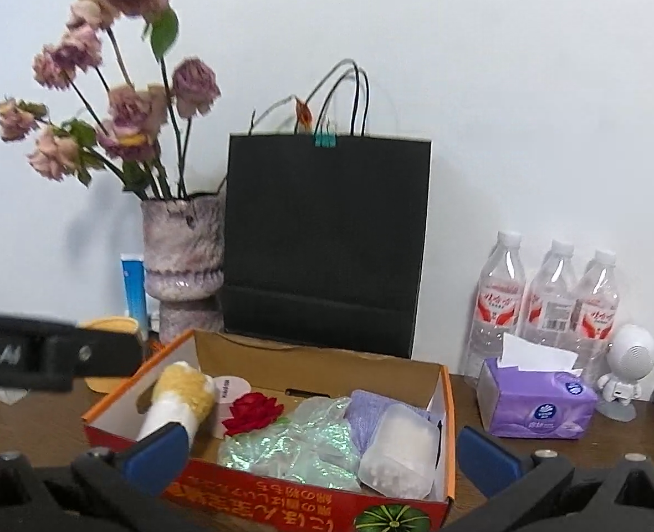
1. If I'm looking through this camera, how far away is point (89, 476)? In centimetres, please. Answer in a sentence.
The estimated depth of point (89, 476) from the camera is 6.6 centimetres.
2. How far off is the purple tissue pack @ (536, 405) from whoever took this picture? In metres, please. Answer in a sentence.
The distance between the lens and the purple tissue pack @ (536, 405) is 0.412 metres.
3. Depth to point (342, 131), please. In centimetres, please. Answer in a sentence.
In camera coordinates, point (342, 131) has a depth of 57.2 centimetres.
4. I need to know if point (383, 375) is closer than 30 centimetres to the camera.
no
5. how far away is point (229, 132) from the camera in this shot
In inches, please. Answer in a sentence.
The distance from the camera to point (229, 132) is 24.5 inches.
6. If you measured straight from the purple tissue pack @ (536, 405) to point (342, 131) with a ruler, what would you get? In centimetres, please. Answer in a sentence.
The distance separating the purple tissue pack @ (536, 405) and point (342, 131) is roughly 44.2 centimetres.
